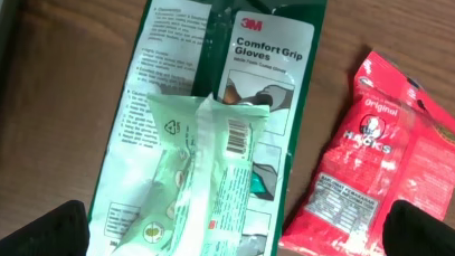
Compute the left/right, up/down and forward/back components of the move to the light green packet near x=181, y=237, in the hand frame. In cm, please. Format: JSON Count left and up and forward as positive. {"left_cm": 3.0, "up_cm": -10.0, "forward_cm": 8.5}
